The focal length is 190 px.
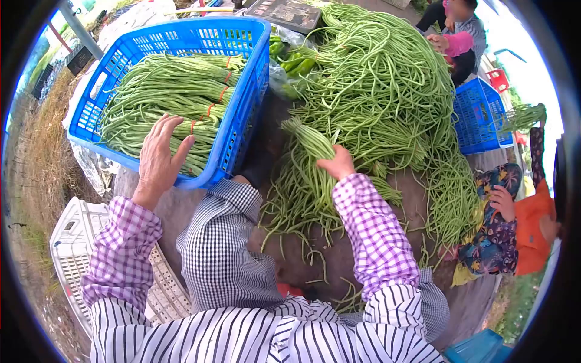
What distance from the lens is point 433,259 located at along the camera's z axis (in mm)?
733

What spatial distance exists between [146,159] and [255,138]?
1.153 ft

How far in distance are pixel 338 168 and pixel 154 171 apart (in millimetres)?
363

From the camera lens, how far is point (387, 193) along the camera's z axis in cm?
59.7

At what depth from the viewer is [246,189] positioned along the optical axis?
0.33 meters

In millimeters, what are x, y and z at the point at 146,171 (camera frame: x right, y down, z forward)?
(-217, -14, 232)

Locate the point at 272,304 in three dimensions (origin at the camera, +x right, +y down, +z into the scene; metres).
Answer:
(-0.026, 0.252, 0.317)

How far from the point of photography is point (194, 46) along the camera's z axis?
408 millimetres

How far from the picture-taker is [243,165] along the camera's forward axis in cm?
51.2

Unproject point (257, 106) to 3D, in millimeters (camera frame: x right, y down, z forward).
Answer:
(-80, -212, 502)

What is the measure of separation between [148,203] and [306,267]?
0.54m

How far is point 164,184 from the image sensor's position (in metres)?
0.24

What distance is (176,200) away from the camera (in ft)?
1.89

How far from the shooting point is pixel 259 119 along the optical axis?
1.781 ft

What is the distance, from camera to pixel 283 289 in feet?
1.77

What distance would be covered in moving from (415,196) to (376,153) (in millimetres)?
329
